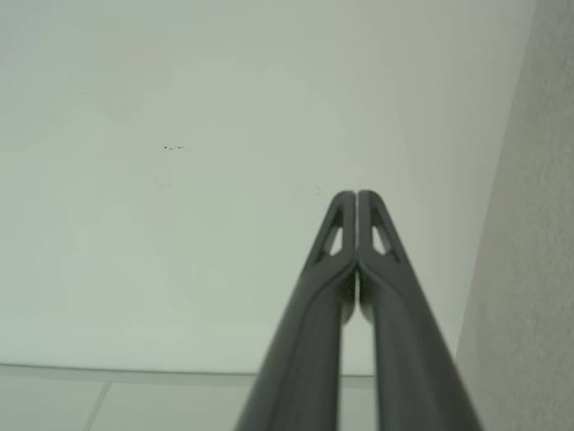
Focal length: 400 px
What's farther from the viewpoint: the surface at (41, 310) or the surface at (445, 11)? Reply in plain English.

Between the surface at (41, 310) and the surface at (445, 11), the object deeper in the scene is the surface at (41, 310).

The surface at (165, 181) and the surface at (44, 397): distance (centimeters)? Roughly is fine. Reply in plain English.

Straight-line distance, the surface at (165, 181) to the surface at (44, 397): 54cm.

I'd like the distance from the camera to the surface at (110, 59). In centimeters, please. Roughly is fine. Reply in plain English.

The z-distance from the camera to the surface at (110, 59) is 56cm.

Order the surface at (44, 11) and the surface at (44, 397) by distance to the camera: which is closest? Reply in plain English.

Of the surface at (44, 11) and the surface at (44, 397), nearest the camera position is the surface at (44, 11).

distance from the surface at (41, 310) to the surface at (44, 11) (centimeters)? Roughly is fine. Reply in plain English.

The Euclidean distance from the surface at (41, 310) to the surface at (44, 11) measures 55cm.

Quick one: the surface at (165, 181) or the surface at (454, 36), which is farther out from the camera? Reply in plain English.

Between the surface at (454, 36) and the surface at (165, 181), the object deeper in the scene is the surface at (165, 181).

